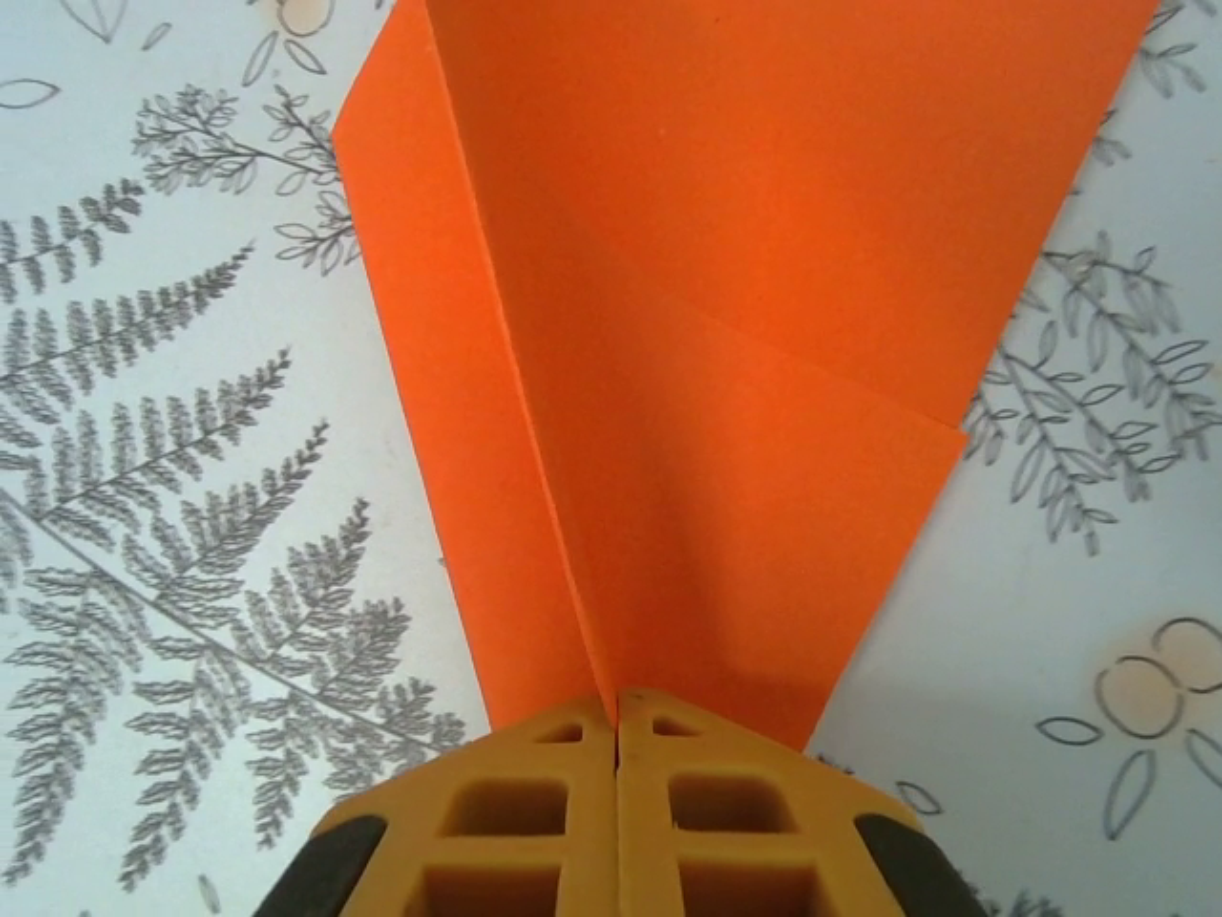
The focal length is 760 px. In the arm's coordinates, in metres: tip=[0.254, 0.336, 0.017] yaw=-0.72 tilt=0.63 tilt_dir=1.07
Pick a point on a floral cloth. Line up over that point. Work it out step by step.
Floral cloth: at (172, 478)
Going straight down, the gripper lands at: (621, 726)
Gap right in the image ≈ -0.067 m
Gap up in the image ≈ 0.033 m
Image right, in the arm's axes = (cos(yaw), sin(yaw)) = (cos(-0.72), sin(-0.72)) = (0.752, -0.659)
Image up, in the arm's axes = (-sin(yaw), cos(yaw)) = (0.659, 0.752)
Move = gap right * image right + gap up * image up = -0.067 * (0.752, -0.659) + 0.033 * (0.659, 0.752) = (-0.029, 0.069) m
Target = tip + move = (0.254, 0.336) + (-0.029, 0.069) = (0.225, 0.405) m
Distance to move = sqrt((-0.029)^2 + 0.069^2) = 0.075 m
Lined up before the move (within 0.02 m)? 0.075 >= 0.02, so no
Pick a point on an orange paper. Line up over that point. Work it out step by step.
Orange paper: at (726, 287)
Going straight down, the gripper lands at: (621, 726)
Gap right in the image ≈ 0.015 m
Gap up in the image ≈ 0.057 m
Image right, in the arm's axes = (cos(yaw), sin(yaw)) = (cos(-0.72), sin(-0.72)) = (0.752, -0.659)
Image up, in the arm's axes = (-sin(yaw), cos(yaw)) = (0.659, 0.752)
Move = gap right * image right + gap up * image up = 0.015 * (0.752, -0.659) + 0.057 * (0.659, 0.752) = (0.049, 0.033) m
Target = tip + move = (0.254, 0.336) + (0.049, 0.033) = (0.303, 0.369) m
Distance to move = sqrt(0.049^2 + 0.033^2) = 0.059 m
Lined up before the move (within 0.02 m)? 0.059 >= 0.02, so no
